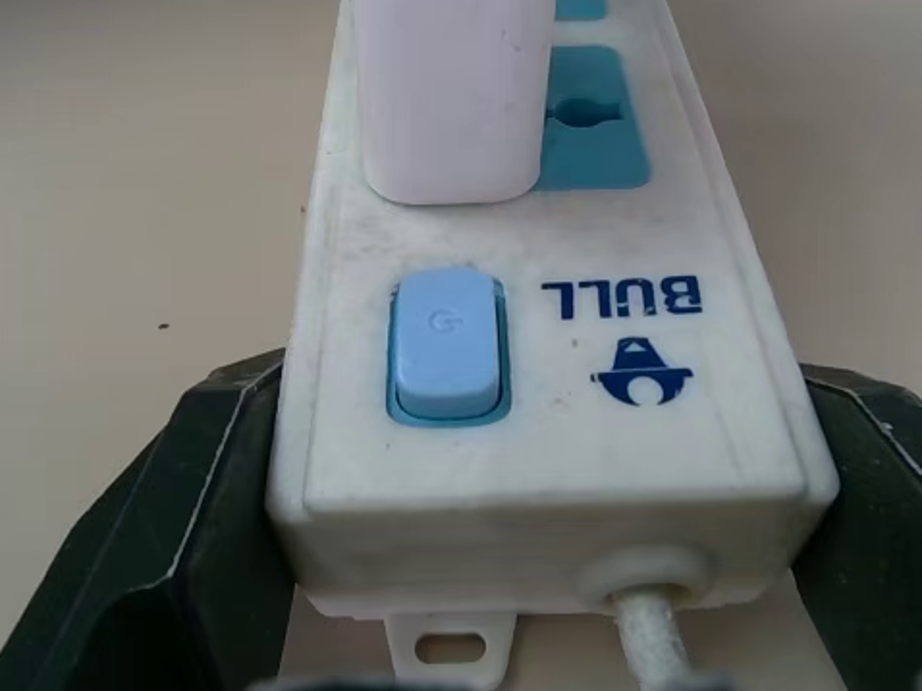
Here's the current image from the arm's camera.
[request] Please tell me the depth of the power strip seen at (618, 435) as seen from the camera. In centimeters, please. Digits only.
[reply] 7.4
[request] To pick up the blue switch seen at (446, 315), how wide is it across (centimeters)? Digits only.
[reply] 1.1
